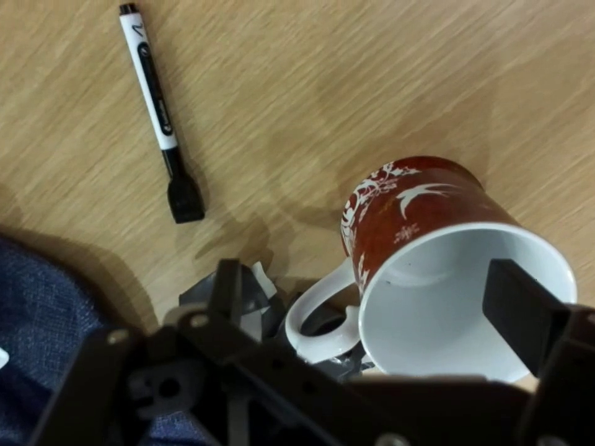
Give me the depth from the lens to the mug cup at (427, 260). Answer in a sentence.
The depth of the mug cup at (427, 260) is 28.5 centimetres.
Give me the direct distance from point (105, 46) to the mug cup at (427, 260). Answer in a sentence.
The actual distance between point (105, 46) and the mug cup at (427, 260) is close to 22.2 centimetres.
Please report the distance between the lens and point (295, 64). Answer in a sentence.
Along the camera's viewing axis, point (295, 64) is 24.5 centimetres out.
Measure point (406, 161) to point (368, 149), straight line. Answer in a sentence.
The actual distance between point (406, 161) and point (368, 149) is close to 2.3 centimetres.
